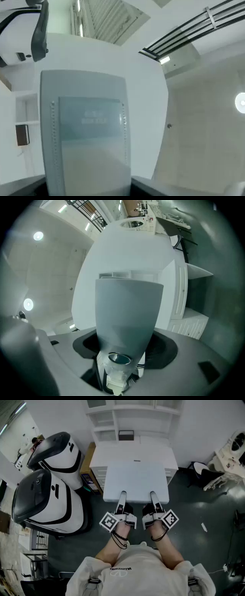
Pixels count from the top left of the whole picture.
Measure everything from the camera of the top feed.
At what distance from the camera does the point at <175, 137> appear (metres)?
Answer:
3.785 m
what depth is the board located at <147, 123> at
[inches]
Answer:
73.5 in
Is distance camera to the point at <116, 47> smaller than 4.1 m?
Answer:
Yes
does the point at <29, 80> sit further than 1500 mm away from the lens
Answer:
No
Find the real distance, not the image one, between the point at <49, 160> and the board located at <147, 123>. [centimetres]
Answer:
193.3 cm
